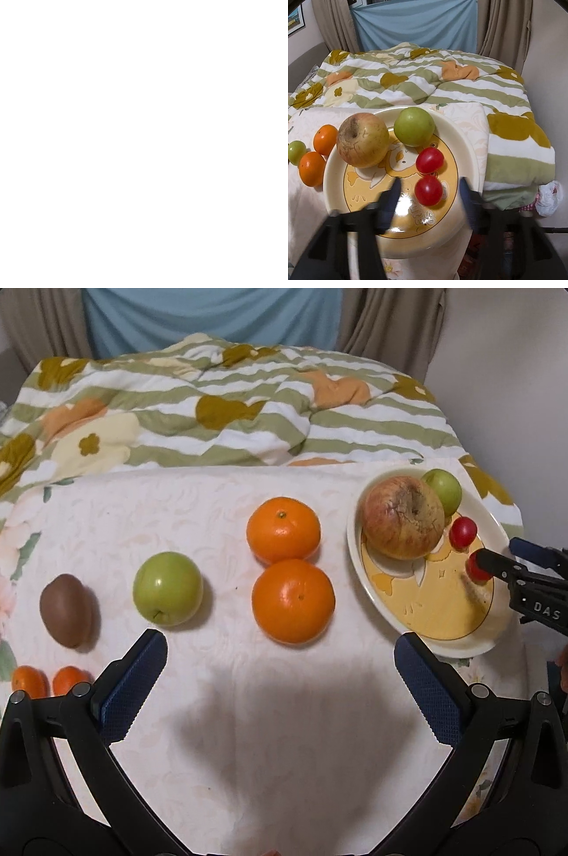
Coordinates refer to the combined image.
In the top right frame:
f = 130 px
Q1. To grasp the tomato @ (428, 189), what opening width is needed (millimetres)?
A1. 29 mm.

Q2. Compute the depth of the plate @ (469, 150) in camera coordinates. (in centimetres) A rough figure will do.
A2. 15 cm.

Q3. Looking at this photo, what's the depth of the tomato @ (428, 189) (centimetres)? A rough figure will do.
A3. 12 cm.

